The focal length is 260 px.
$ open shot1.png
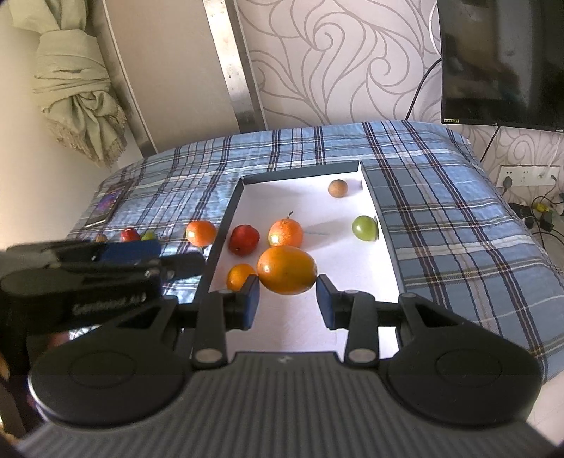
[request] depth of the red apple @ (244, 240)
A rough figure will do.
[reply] Looks like 28 centimetres.
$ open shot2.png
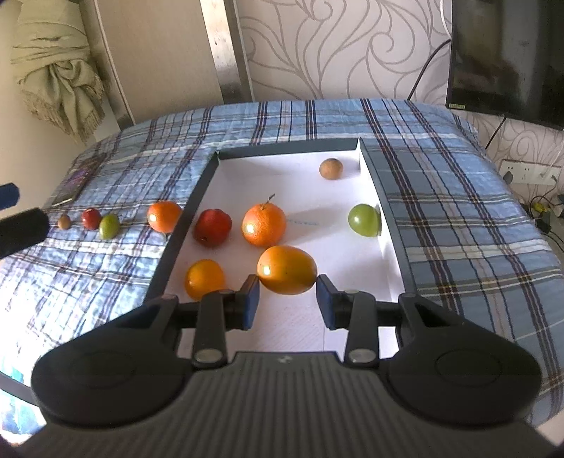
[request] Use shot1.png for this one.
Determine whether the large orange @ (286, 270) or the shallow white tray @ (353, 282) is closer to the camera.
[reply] The large orange is nearer.
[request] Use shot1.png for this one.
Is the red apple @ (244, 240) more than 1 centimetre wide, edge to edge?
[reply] yes
